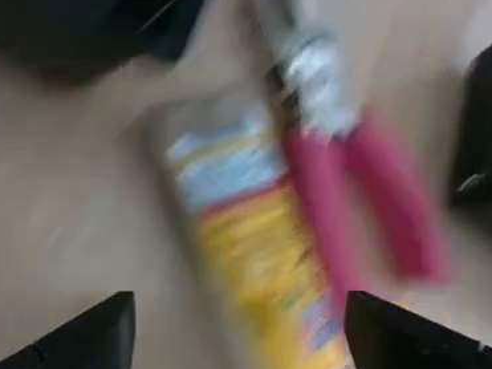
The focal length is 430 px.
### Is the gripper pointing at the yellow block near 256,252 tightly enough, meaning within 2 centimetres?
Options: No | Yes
Yes

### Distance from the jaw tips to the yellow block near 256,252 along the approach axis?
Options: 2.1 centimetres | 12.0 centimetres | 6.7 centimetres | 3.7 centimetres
2.1 centimetres

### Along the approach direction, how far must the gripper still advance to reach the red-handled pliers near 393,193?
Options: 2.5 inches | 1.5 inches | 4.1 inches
2.5 inches

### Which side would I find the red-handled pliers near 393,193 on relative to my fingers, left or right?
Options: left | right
right

